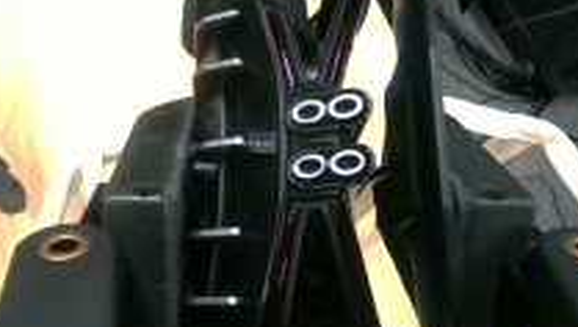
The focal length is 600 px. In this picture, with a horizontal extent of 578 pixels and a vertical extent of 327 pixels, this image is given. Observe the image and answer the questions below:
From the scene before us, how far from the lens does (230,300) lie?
8.7 cm

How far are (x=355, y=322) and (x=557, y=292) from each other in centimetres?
2.8

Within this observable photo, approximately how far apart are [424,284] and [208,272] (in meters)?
0.031

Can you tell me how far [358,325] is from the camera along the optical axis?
0.287 ft

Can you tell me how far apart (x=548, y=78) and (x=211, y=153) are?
1.592m

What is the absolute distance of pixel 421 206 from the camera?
0.084 meters

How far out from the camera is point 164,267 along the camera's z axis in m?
0.075

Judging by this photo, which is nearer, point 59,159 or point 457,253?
point 457,253

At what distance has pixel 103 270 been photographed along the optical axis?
66 millimetres

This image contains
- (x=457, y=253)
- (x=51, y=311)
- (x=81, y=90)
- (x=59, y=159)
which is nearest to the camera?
(x=51, y=311)

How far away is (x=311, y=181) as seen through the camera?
85 millimetres

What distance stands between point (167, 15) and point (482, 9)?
1233 millimetres

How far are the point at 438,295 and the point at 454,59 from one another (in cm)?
156.9

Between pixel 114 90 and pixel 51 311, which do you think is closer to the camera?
pixel 51 311

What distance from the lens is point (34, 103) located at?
39.2 centimetres

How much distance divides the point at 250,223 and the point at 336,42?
3.0 centimetres

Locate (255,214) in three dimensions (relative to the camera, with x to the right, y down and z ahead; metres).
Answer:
(-0.005, 0.007, 0.087)

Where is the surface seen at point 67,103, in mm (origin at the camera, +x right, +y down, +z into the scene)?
(-154, -41, 402)

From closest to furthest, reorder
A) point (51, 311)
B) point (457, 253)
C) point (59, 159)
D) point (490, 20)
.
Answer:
point (51, 311)
point (457, 253)
point (59, 159)
point (490, 20)

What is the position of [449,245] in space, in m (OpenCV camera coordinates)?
(0.020, 0.010, 0.079)

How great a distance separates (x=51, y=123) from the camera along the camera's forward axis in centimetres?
39.0

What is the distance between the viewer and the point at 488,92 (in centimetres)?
155.4

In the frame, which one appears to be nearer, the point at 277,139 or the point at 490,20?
the point at 277,139
